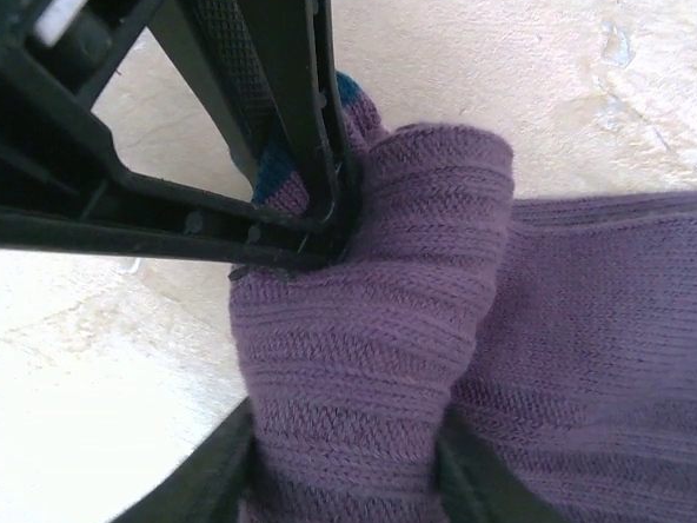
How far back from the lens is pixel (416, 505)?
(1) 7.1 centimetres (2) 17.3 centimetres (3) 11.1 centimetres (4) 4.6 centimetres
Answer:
(1) 7.1 centimetres
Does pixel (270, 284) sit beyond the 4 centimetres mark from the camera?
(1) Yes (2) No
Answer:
(1) Yes
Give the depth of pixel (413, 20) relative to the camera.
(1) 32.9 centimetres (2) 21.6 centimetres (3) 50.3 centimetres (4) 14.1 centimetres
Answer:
(4) 14.1 centimetres
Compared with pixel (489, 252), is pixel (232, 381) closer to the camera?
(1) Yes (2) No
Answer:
(2) No
